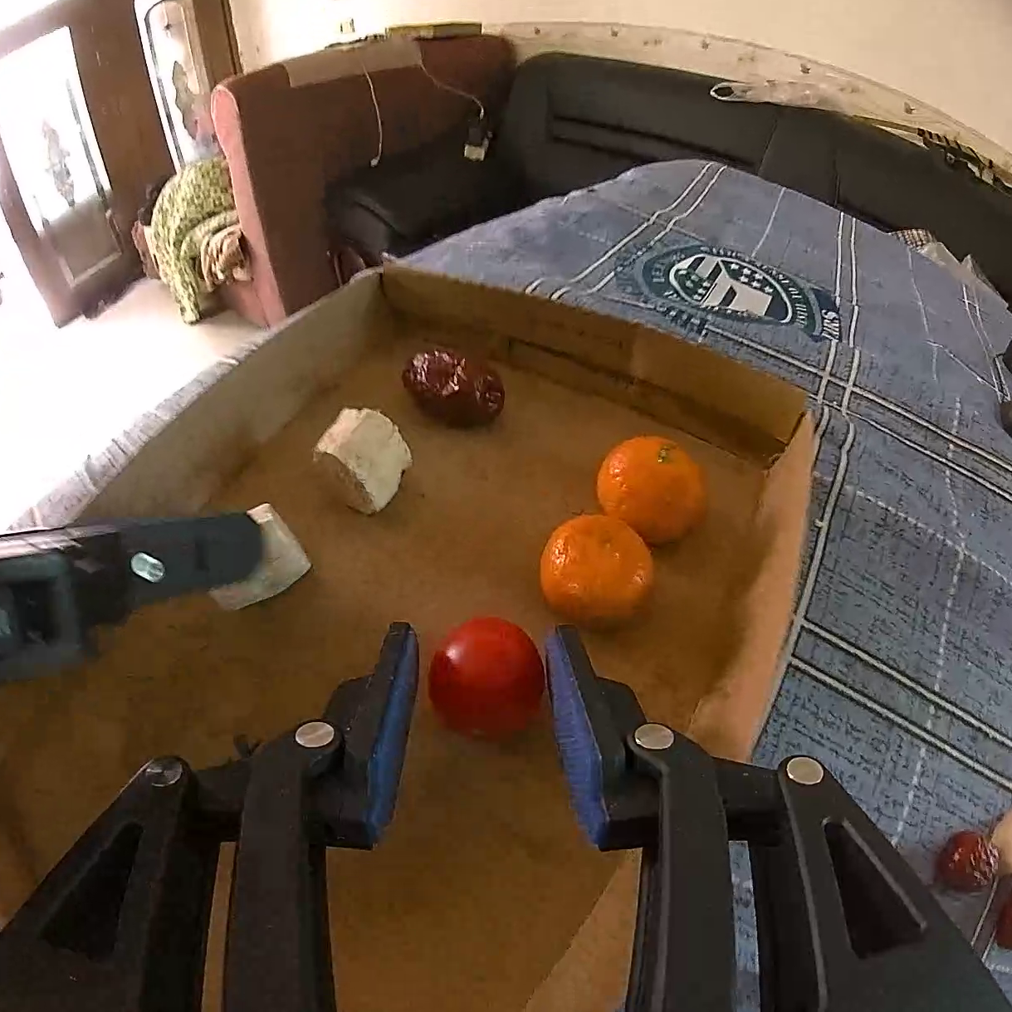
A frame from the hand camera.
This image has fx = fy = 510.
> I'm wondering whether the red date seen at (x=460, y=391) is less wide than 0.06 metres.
Yes.
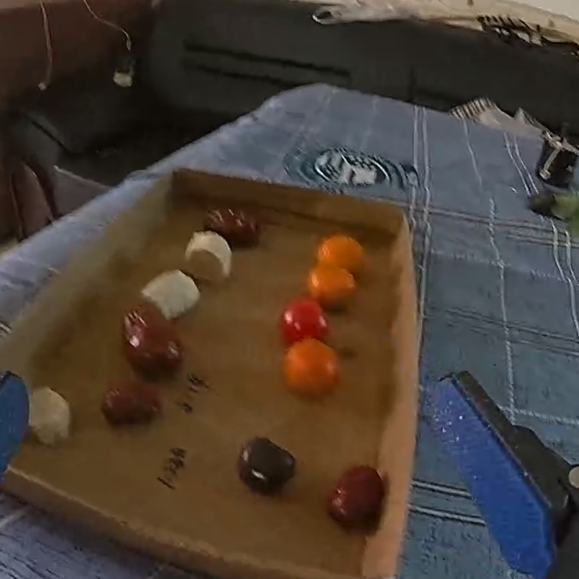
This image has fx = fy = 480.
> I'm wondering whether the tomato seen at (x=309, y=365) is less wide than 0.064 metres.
Yes.
